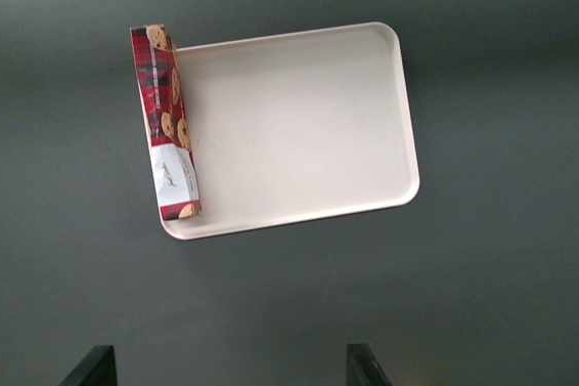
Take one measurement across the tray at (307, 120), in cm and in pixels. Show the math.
Physical span ~ 25.6 cm
Opposite edges: (269, 37), (294, 221)
Apparent span = sqrt((294 - 269)**2 + (221 - 37)**2) = 186 px
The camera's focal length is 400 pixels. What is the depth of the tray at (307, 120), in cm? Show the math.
Depth = focal length * physical span / apparent span = 400 * 25.6 / 186 = 55.1 cm
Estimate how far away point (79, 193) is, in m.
0.53
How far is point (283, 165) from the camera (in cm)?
55.0
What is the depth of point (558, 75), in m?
0.56
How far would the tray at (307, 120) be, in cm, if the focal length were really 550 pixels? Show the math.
Depth = focal length * physical span / apparent span = 550 * 25.6 / 186 = 75.7 cm
